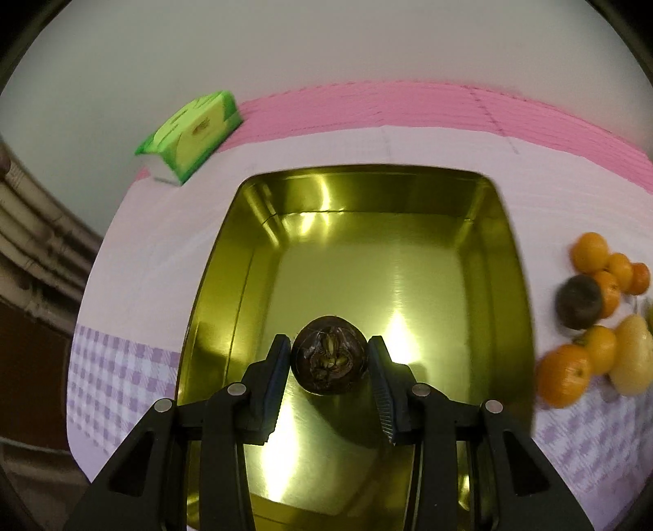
Operator: which of the spot at pixel 165,380 and the spot at pixel 179,385 does the camera see from farther away
[A] the spot at pixel 165,380
[B] the spot at pixel 179,385
Robot: A
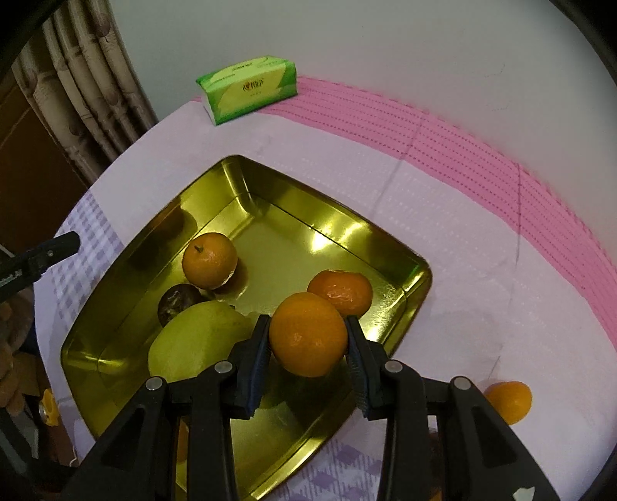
Operator: which of the spot at pixel 287,69 and the spot at pixel 411,184 does the camera see from farther away
[A] the spot at pixel 287,69
[B] the spot at pixel 411,184
Robot: A
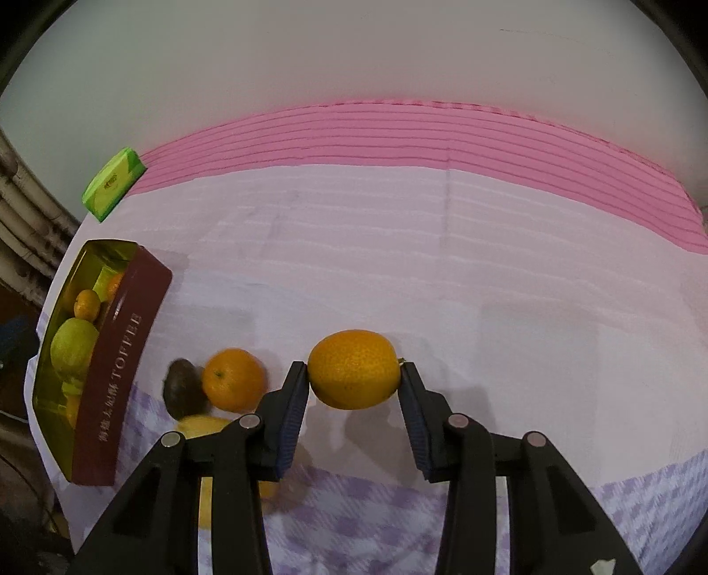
Operator: which of the spot at pixel 167,293 and the spot at pixel 382,280 does the camera see from farther away
[A] the spot at pixel 382,280
[B] the spot at pixel 167,293
Robot: B
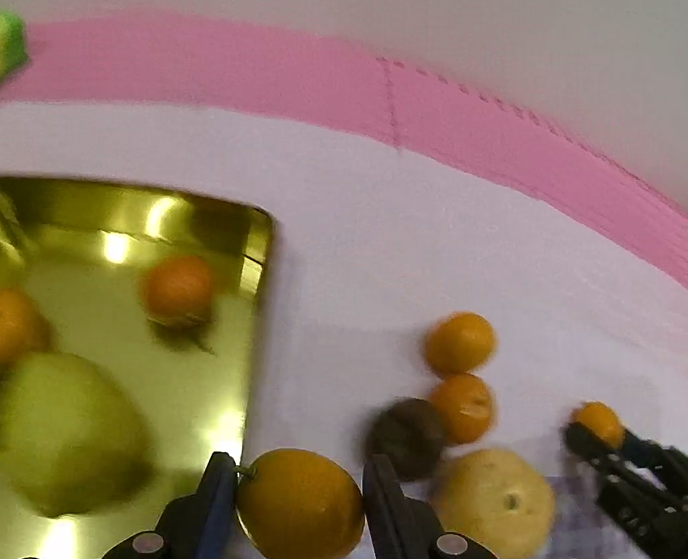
Operator: which of the spot at pixel 47,239 and the spot at pixel 551,401 does the camera see from farther away
[A] the spot at pixel 47,239
[B] the spot at pixel 551,401
Robot: B
